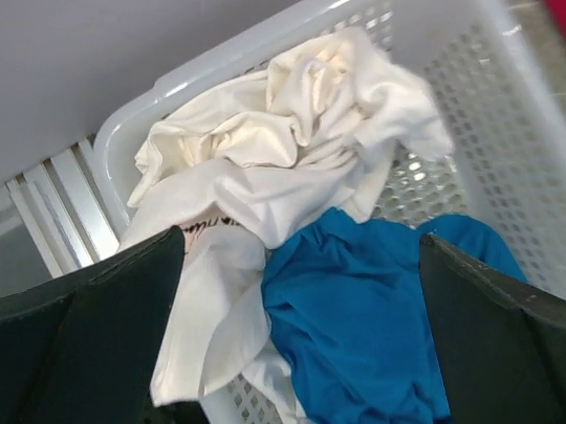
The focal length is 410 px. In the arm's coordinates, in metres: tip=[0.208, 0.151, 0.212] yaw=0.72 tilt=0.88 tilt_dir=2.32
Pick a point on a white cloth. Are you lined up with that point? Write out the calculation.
White cloth: at (288, 141)
Where the gripper would land if it went straight down: (314, 218)
Gap right in the image ≈ -0.015 m
Gap up in the image ≈ 0.048 m
Image right, in the arm's axes = (cos(yaw), sin(yaw)) = (cos(0.72), sin(0.72)) = (0.752, 0.659)
Image up, in the arm's axes = (-sin(yaw), cos(yaw)) = (-0.659, 0.752)
Move = gap right × image right + gap up × image up = -0.015 × (0.752, 0.659) + 0.048 × (-0.659, 0.752) = (-0.043, 0.026) m
Target = tip + move = (0.208, 0.151) + (-0.043, 0.026) = (0.165, 0.177) m
Length of the move = √((-0.043)² + 0.026²) = 0.050 m
Lined up (within 0.02 m)? 0.050 ≥ 0.02, so no
